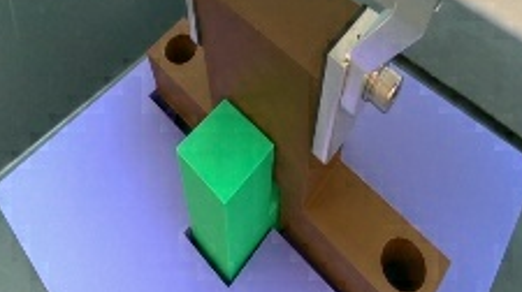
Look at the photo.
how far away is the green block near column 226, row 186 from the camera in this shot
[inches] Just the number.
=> 5.7
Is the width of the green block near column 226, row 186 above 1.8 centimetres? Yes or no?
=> yes
